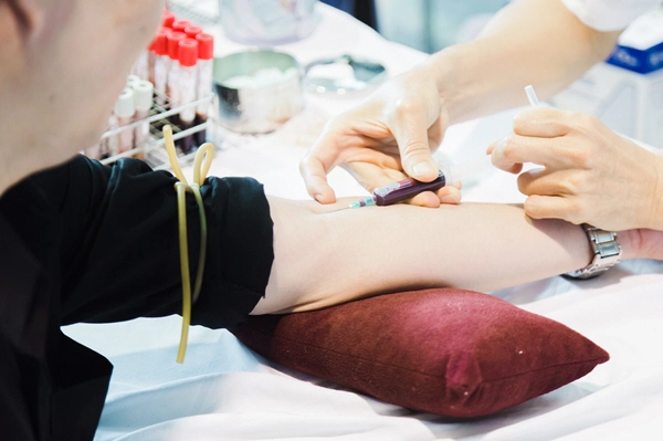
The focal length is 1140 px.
What's the physical length of the maroon pillow near <429, 348>? Tell me briefly.
Looks like 26.2 centimeters.
How long does the blood collection tube near <187, 88> measure from end to end? Tell me briefly.
It's about 11.1 centimeters long.
Which has the lower depth value, the blood collection tube near <187, 88> or the patient's black sleeve? Tell me briefly.
That's the patient's black sleeve.
how far away is the maroon pillow near <429, 348> from the camera in this shot
Tell me briefly.
Close to 79.4 centimeters.
how far apart the silver wristwatch near <600, 253> and the blood collection tube near <187, 88>
Tell me briefly.
I get 43.1 centimeters.
please estimate depth for the silver wristwatch
Tell me briefly.
About 96.4 centimeters.
